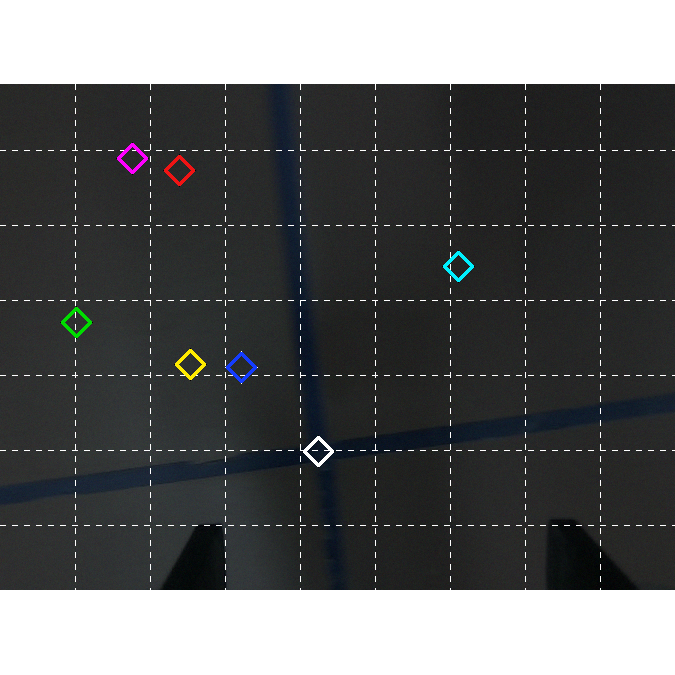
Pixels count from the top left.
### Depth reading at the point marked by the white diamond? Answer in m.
0.26 m

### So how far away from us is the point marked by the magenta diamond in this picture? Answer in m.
0.23 m

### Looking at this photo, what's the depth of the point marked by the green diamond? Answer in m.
0.24 m

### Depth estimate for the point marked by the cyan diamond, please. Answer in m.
0.24 m

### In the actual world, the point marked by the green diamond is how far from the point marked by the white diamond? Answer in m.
0.13 m

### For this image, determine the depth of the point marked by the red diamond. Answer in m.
0.23 m

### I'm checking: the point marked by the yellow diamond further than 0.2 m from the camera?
yes

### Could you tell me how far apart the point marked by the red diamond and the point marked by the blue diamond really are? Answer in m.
0.09 m

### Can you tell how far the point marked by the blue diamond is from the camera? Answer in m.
0.25 m

